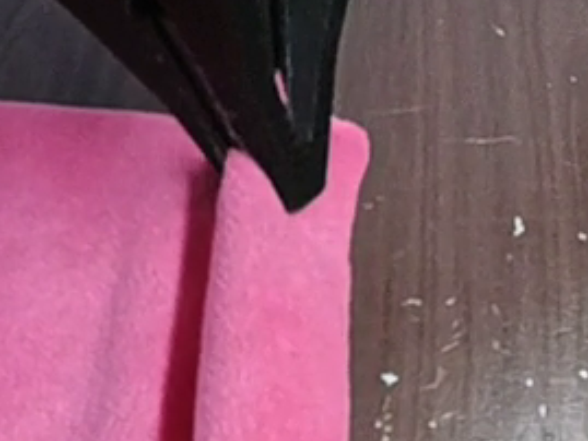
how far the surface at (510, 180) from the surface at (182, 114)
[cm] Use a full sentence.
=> A straight line from the surface at (510, 180) to the surface at (182, 114) would be 10.7 cm long.
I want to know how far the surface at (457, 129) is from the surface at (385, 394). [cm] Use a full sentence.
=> The 3D distance between the surface at (457, 129) and the surface at (385, 394) comes to 9.3 cm.
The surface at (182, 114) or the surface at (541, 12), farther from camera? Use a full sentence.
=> As for the surface at (182, 114) and the surface at (541, 12), the farther away is the surface at (541, 12).
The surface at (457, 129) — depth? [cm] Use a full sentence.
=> The distance between the lens and the surface at (457, 129) is 22.4 cm.
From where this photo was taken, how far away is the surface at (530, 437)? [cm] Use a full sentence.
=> The image puts the surface at (530, 437) at a depth of 16.6 cm.
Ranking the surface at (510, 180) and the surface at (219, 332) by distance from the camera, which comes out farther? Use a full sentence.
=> From the camera's viewpoint, the farther of the surface at (510, 180) and the surface at (219, 332) is the surface at (510, 180).
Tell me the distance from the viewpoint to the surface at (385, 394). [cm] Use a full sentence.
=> From the lens, the surface at (385, 394) is about 17.0 cm away.
